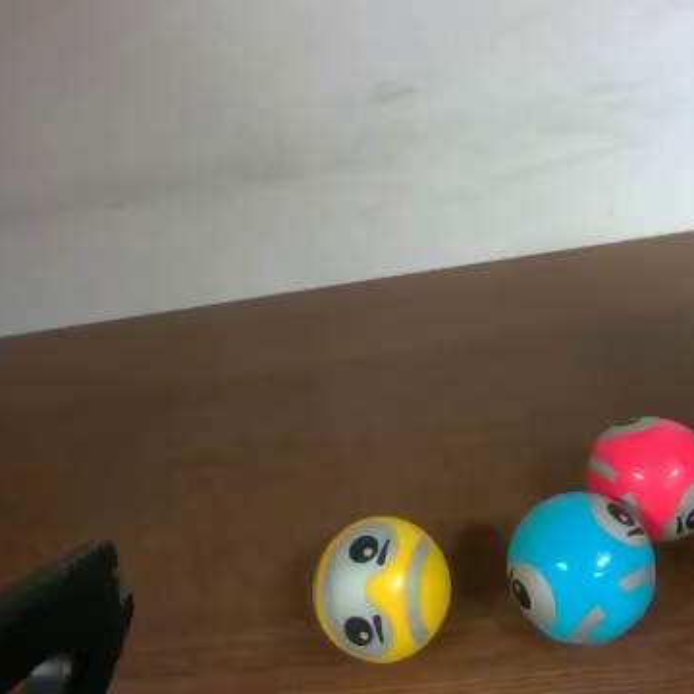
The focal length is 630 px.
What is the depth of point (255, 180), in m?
0.592
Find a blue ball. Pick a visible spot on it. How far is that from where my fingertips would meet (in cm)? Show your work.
Where the fingertips would meet: at (424, 570), depth ≈ 9.5 cm
Blue ball: at (579, 567), depth ≈ 23.3 cm
Forward = object depth - fingertip depth = 23.3 - 9.5 = 13.8 cm
Right of the fingertips ≈ 5.7 cm
Down from the fingertips ≈ 4.8 cm
Straight-line distance = √(forward² + right² + down²) = √(13.8² + 5.7² + 4.8²) = 15.7 cm
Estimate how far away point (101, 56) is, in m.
0.540
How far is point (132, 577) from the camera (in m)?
0.334
